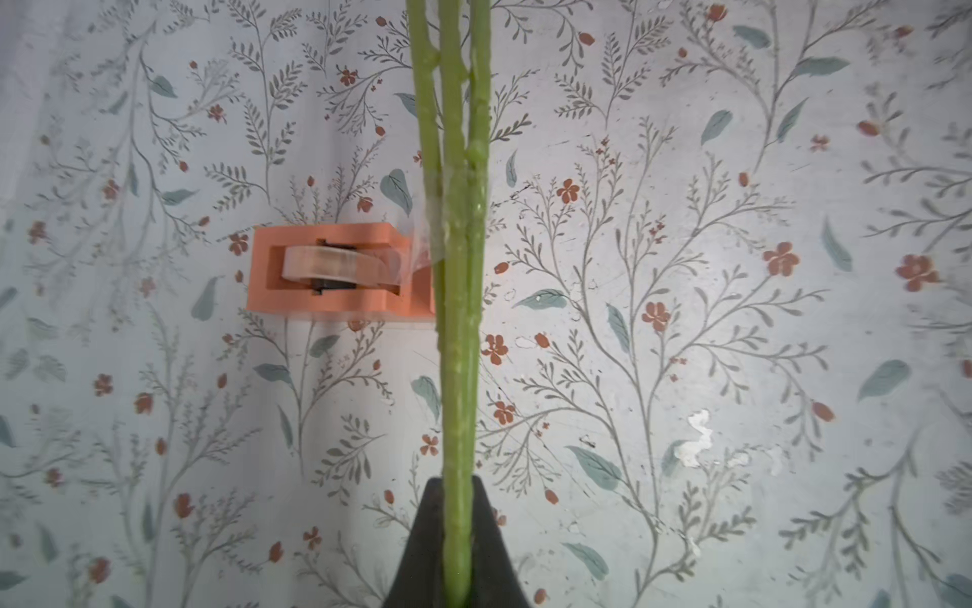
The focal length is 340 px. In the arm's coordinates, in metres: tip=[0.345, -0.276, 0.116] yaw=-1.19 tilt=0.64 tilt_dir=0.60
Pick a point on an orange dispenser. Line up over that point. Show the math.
Orange dispenser: pixel (325, 273)
Where the gripper would land: (493, 421)
Gap right in the picture ~ -0.071 m
Gap up in the picture ~ 0.071 m
Picture right, in the arm's axes = (cos(yaw), sin(yaw)) = (cos(-1.19), sin(-1.19)) = (0.372, -0.928)
Picture up, in the arm's axes = (-sin(yaw), cos(yaw)) = (0.928, 0.372)
Move = gap right * picture right + gap up * picture up = -0.071 * (0.372, -0.928) + 0.071 * (0.928, 0.372) = (0.039, 0.092) m
New position = tip + move = (0.345, -0.276) + (0.039, 0.092) = (0.384, -0.184) m
Length of the move = sqrt(0.039**2 + 0.092**2) = 0.100 m
Lined up before moving (within 0.02 m)? 0.100 >= 0.02, so no
